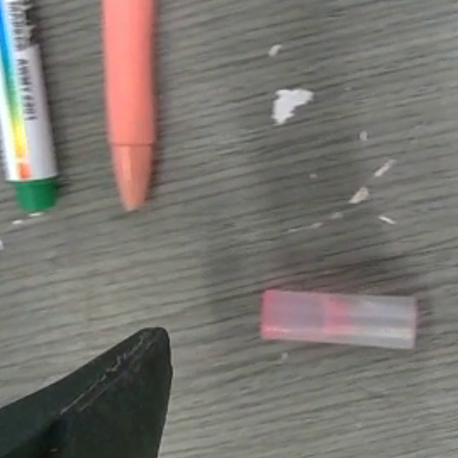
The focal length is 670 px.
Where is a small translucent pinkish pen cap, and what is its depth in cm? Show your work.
Pixel: (370, 321)
Endpoints: (261, 315), (415, 323)
Size in the image = sqrt((415 - 261)**2 + (323 - 315)**2) = 154 px
Physical size ~ 4.0 cm
Distance from the camera = focal length * physical size / size in the image = 670 * 4.0 / 154 = 17.4 cm
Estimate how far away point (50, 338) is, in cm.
17.7
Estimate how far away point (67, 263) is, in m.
0.17
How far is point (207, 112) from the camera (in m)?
0.16
